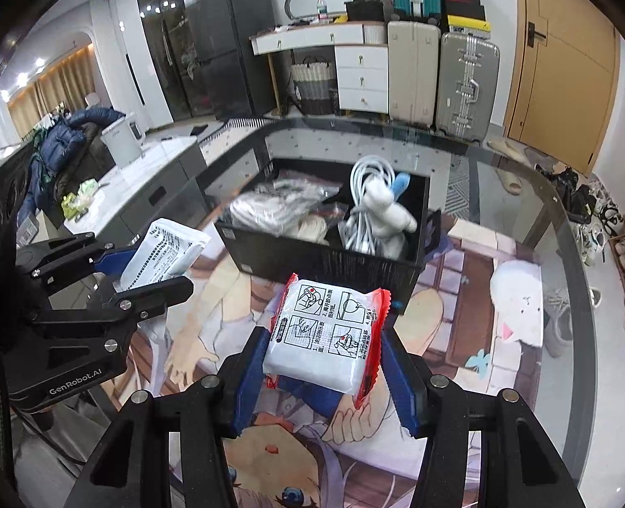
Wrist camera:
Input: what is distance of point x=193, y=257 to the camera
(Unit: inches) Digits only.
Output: 5.5
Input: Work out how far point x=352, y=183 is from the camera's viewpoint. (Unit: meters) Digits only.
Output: 0.228
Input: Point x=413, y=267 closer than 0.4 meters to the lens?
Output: yes
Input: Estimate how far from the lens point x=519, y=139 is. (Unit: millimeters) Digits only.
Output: 1302
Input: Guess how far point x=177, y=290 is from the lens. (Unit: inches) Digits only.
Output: 5.3
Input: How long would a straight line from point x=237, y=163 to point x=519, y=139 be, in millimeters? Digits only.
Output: 2051
